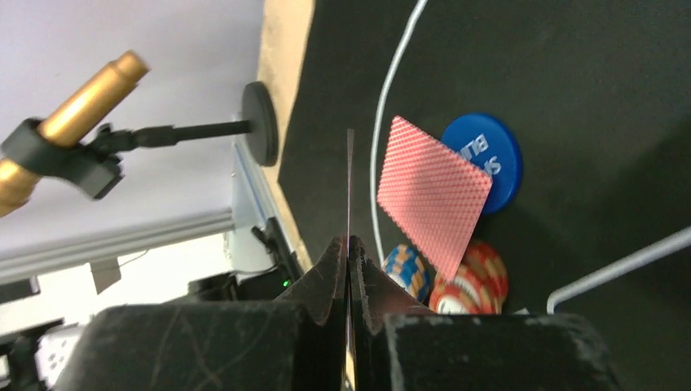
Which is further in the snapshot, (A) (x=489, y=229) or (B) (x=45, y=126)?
(B) (x=45, y=126)

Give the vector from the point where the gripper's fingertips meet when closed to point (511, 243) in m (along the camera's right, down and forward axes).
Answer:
(0.077, -0.006, 0.019)

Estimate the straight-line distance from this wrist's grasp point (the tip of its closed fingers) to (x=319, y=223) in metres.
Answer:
0.22

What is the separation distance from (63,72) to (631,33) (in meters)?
0.54

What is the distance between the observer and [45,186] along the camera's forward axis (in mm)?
540

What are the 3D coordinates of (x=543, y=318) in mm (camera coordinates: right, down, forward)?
(18, 11, 33)

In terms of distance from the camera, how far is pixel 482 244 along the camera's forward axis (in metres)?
0.18

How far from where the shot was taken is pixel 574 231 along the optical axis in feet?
0.46

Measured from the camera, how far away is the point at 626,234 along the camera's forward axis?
0.12 m

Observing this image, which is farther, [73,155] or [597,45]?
[73,155]

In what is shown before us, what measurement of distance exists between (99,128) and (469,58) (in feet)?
1.33

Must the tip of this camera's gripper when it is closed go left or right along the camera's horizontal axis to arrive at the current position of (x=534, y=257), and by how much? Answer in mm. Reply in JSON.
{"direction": "right", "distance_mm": 84}

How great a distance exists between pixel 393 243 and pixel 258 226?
0.38 m

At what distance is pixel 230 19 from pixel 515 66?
41.2 cm

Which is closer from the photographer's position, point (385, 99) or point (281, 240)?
point (385, 99)

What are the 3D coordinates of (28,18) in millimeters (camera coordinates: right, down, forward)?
(-331, -186, 359)

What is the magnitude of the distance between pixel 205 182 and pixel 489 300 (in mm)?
635

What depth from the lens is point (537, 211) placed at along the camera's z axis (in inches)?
5.99

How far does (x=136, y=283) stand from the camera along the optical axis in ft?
4.19

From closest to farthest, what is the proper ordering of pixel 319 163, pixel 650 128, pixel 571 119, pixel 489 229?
1. pixel 650 128
2. pixel 571 119
3. pixel 489 229
4. pixel 319 163

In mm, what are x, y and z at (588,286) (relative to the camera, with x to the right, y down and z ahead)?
(94, 34, 139)

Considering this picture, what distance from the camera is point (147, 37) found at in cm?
42.2

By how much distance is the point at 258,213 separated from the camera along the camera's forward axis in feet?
1.86

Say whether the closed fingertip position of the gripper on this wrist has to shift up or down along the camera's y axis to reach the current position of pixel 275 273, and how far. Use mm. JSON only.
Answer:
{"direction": "down", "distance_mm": 70}

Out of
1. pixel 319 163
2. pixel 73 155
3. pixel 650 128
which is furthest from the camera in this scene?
pixel 73 155

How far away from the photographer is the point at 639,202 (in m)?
0.12

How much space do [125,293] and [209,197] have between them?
81.2cm
